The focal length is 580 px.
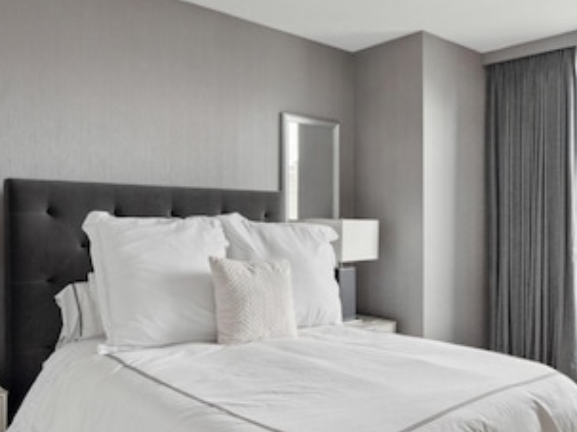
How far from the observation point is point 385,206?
428cm

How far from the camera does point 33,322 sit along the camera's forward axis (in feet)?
9.37

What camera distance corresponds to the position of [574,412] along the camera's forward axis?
206 cm

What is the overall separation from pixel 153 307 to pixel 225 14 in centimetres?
213

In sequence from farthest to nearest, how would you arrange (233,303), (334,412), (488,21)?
(488,21), (233,303), (334,412)

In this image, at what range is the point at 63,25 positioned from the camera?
322cm

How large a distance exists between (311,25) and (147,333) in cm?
246

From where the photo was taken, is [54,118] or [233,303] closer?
[233,303]

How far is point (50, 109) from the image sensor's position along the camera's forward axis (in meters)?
3.15

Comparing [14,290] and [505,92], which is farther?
[505,92]

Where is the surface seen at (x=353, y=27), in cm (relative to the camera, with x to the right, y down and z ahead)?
(46, -130, 403)

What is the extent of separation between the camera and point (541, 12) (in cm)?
363

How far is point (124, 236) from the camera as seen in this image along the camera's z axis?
2754 mm

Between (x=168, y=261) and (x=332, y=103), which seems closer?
(x=168, y=261)

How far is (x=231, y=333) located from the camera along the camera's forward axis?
2.59 metres

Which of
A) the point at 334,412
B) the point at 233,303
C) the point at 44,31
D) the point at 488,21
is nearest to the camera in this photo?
the point at 334,412

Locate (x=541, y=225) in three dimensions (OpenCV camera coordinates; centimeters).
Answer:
(188, 7, 414)

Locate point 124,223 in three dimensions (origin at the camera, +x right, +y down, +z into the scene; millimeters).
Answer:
(-758, 38, 2832)

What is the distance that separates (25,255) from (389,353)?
1754 mm

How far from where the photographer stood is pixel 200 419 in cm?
174

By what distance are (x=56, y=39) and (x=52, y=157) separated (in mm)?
619

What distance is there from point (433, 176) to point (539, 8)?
1.27 m

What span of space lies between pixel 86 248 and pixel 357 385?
171cm
